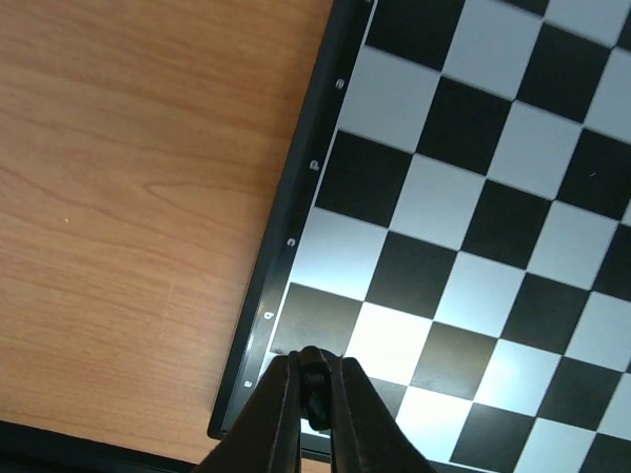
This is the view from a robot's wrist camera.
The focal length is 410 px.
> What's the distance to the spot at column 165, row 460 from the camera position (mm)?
195 millimetres
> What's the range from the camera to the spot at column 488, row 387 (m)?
0.184 metres
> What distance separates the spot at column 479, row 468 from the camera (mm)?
191 millimetres
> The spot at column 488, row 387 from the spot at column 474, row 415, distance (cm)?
1.5 centimetres
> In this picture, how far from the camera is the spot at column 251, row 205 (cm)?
17.7 centimetres
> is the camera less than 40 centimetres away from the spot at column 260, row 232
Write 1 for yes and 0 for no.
1
